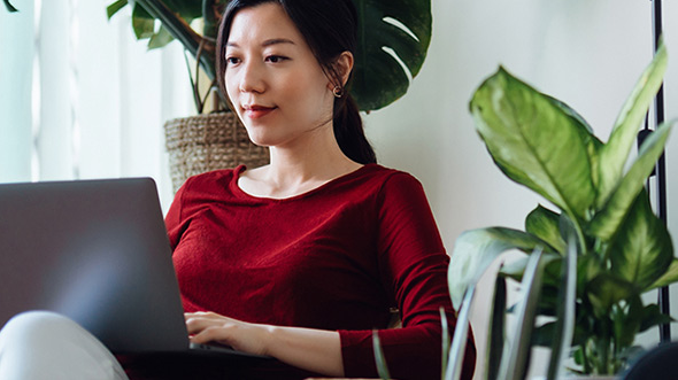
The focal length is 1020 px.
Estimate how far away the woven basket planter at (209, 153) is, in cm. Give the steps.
Edge pixels: (170, 178), (268, 150)
Actual size ~ 20.5 cm
Size in the image = sqrt((268 - 170)**2 + (178 - 150)**2) = 102 px
Distance from the camera = focal length * actual size / size in the image = 1020 * 20.5 / 102 = 205.0 cm
